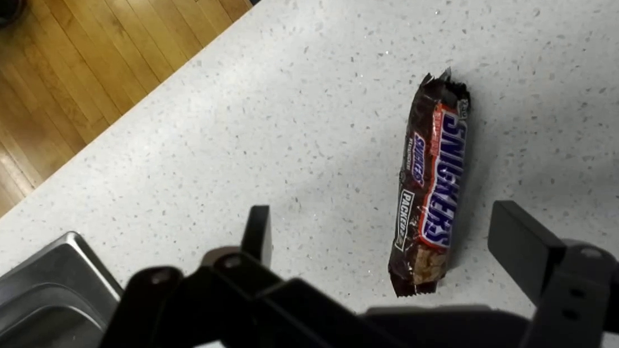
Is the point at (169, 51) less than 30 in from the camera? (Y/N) N
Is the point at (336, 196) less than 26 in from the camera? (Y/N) Y
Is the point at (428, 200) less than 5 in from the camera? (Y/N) N
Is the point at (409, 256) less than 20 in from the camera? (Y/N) Y
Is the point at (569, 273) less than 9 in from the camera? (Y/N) Y
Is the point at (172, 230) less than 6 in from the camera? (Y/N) N
